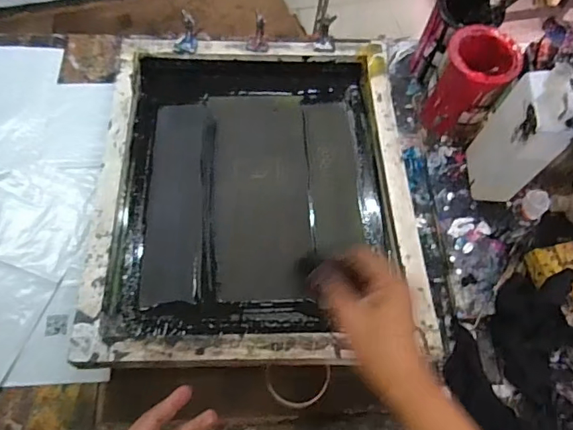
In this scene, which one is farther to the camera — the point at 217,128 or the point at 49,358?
the point at 217,128

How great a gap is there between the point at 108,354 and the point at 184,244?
18.7 cm

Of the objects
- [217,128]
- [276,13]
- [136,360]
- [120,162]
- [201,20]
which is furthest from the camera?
[276,13]

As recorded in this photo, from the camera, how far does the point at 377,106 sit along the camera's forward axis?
0.807m

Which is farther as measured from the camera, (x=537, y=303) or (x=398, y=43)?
(x=398, y=43)

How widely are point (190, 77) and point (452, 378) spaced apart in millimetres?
640

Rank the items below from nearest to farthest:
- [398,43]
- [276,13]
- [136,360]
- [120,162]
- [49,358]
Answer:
[136,360] < [49,358] < [120,162] < [398,43] < [276,13]

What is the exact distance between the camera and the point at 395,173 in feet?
2.427

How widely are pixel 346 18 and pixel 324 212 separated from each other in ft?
6.634

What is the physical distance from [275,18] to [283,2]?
7.7 cm

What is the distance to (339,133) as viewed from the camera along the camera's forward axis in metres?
0.823

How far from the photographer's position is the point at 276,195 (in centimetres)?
75.6

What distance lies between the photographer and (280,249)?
710mm

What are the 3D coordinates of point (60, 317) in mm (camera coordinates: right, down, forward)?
(-324, 146, 685)

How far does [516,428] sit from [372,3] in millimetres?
2196

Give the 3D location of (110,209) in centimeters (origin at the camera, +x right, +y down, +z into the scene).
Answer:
(-24.9, -0.8, 68.3)

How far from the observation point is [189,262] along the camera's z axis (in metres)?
0.686

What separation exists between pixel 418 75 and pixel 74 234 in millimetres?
660

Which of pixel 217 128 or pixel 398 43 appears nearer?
pixel 217 128

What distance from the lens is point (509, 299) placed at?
0.707 metres

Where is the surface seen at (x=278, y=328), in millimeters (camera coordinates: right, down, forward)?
(-11, 153, 647)

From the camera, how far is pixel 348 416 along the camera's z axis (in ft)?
2.110

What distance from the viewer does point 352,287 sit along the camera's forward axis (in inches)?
17.24
